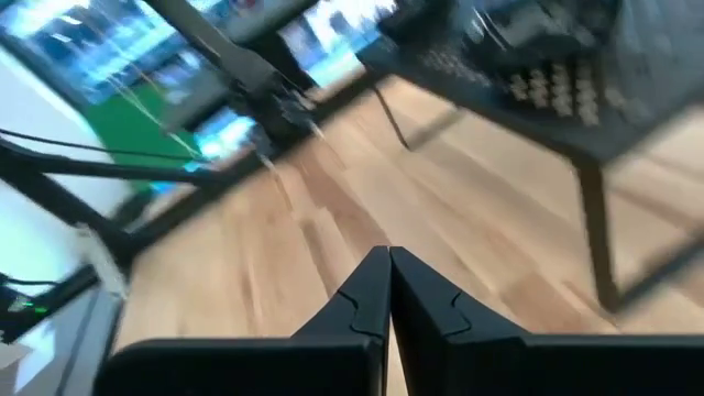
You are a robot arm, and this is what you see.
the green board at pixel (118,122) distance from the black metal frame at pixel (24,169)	2983mm
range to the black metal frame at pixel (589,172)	163mm
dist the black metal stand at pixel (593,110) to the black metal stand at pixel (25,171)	717mm
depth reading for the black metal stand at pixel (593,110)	170mm
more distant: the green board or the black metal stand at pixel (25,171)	the green board
